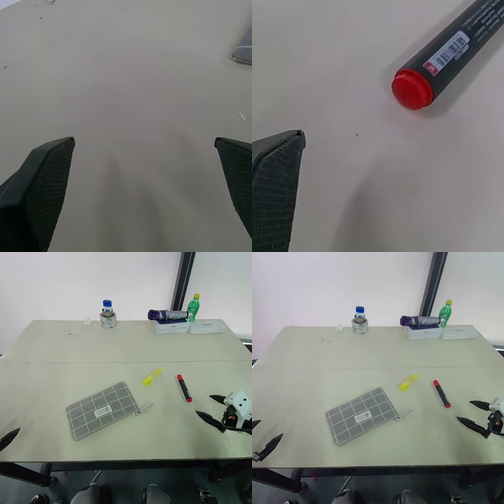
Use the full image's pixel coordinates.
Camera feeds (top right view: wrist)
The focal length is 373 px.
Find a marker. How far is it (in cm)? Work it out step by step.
Position in the image: (465, 51)
Opposite edges: (453, 20), (481, 48)
Size in pixels = sqrt((481 - 453)**2 + (48 - 20)**2) = 40 px
Real size ~ 1.8 cm
Distance from the camera = focal length * real size / size in pixels = 373 * 1.8 / 40 = 16.8 cm
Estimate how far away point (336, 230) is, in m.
0.120
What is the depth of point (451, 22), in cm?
17.6
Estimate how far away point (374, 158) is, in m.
0.139
